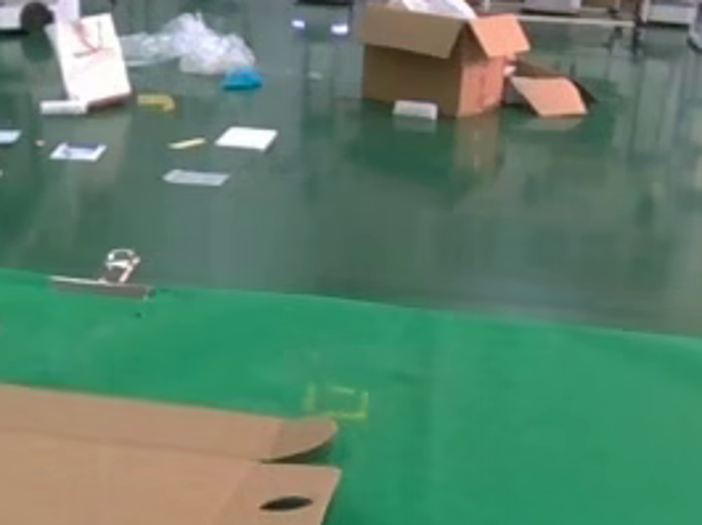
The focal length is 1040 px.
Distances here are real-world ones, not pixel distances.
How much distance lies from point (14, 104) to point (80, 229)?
1.200 metres

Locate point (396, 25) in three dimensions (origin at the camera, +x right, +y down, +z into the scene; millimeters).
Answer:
(174, -905, 4037)

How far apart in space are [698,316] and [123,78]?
232.6 cm

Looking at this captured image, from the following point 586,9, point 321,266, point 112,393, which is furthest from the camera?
point 586,9

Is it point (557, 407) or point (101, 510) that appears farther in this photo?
point (557, 407)

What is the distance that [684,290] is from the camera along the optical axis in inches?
105.40

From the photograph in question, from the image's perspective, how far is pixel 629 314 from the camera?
2.528 metres

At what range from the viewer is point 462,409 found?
620 mm

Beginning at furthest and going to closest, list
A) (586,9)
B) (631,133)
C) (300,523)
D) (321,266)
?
1. (586,9)
2. (631,133)
3. (321,266)
4. (300,523)

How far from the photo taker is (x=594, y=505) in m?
0.533

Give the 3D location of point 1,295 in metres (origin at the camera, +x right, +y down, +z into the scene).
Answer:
(-0.246, 0.024, 0.736)

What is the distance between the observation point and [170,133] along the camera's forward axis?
3646mm

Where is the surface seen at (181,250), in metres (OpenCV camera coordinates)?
(-0.447, -0.029, 2.769)

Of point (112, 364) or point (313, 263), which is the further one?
point (313, 263)

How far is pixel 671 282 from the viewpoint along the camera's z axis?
272.4 centimetres

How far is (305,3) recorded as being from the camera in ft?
18.225

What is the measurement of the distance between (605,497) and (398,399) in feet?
0.471

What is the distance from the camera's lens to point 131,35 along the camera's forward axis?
4.665 m

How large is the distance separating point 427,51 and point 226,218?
1.372 meters

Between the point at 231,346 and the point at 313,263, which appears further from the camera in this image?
the point at 313,263

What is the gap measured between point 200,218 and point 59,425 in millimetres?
2420

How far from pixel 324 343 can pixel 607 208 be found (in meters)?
2.641

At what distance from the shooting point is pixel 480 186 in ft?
10.983
